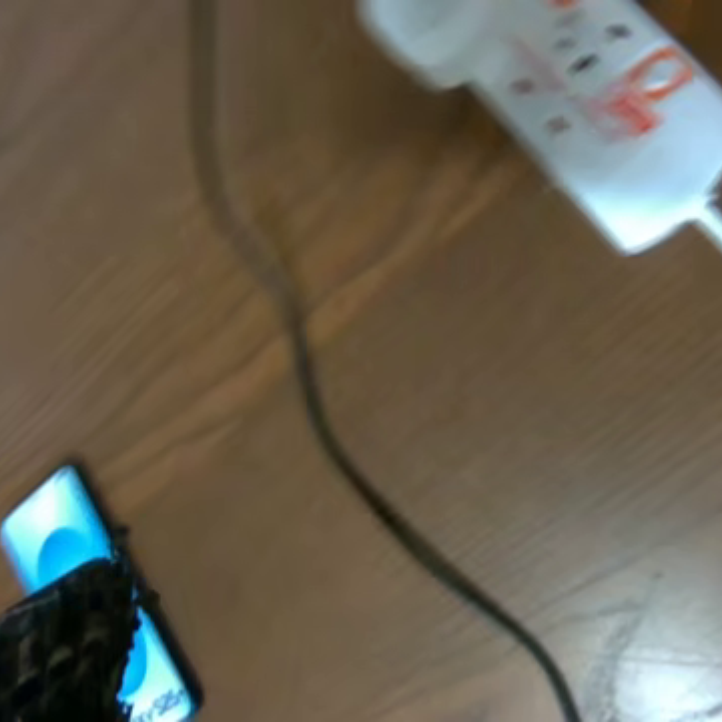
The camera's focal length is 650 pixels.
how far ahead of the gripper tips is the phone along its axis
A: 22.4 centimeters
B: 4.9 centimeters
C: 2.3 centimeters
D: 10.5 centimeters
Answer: A
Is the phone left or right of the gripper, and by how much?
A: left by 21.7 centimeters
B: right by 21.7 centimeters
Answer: A
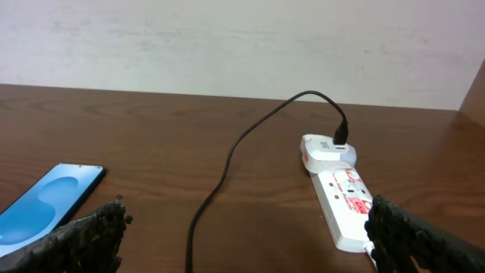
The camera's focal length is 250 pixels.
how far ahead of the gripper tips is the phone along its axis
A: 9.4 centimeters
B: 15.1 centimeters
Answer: B
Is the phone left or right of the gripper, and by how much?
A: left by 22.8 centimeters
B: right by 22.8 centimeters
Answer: A
